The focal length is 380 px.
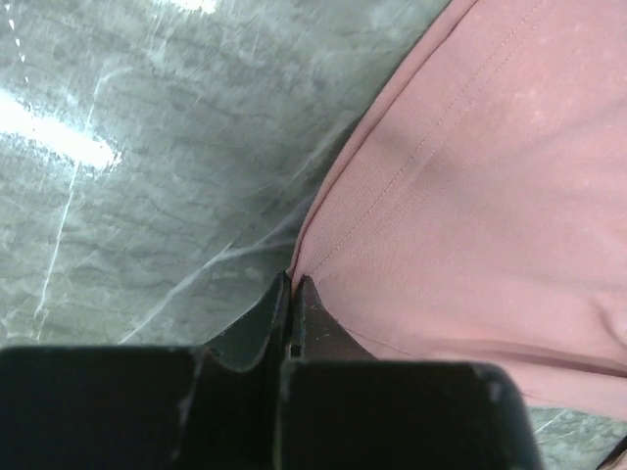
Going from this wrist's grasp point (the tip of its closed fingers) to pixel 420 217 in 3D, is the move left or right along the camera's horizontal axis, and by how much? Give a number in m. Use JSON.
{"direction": "right", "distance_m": 0.052}

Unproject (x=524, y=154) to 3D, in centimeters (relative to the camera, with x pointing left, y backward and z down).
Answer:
(-9.0, -16.1, -3.5)

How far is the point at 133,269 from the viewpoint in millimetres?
149

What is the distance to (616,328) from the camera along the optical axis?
0.22m

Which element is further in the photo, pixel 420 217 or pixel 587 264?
pixel 587 264

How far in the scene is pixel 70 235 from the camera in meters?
0.14

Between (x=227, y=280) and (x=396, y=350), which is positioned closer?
(x=227, y=280)

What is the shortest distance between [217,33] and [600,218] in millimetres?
189

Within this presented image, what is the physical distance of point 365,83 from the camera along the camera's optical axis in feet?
0.48

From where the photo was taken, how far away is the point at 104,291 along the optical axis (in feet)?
0.49

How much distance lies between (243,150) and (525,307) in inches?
6.44

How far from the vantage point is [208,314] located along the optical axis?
0.549 ft

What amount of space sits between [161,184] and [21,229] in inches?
1.95

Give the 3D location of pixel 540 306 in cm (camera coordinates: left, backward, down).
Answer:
(-12.0, -20.0, 3.7)

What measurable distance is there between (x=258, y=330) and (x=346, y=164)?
0.08 metres

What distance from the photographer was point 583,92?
154mm

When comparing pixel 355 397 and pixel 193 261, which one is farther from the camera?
pixel 193 261

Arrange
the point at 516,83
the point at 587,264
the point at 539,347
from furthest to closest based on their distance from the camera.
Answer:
the point at 539,347 > the point at 587,264 > the point at 516,83

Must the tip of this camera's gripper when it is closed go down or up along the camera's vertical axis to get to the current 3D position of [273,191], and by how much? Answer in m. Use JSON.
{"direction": "up", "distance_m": 0.036}

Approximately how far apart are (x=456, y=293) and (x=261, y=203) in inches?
4.07

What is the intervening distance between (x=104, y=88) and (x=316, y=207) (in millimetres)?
84

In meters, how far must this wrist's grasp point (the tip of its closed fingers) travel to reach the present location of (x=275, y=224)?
0.03

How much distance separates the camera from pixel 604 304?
0.21 metres

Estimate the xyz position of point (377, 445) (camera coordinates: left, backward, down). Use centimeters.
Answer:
(-0.5, -2.9, 1.6)

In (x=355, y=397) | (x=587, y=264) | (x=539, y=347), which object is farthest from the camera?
(x=539, y=347)

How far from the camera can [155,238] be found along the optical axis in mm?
146

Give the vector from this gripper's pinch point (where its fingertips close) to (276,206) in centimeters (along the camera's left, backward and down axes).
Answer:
(0.8, -0.6, -3.0)
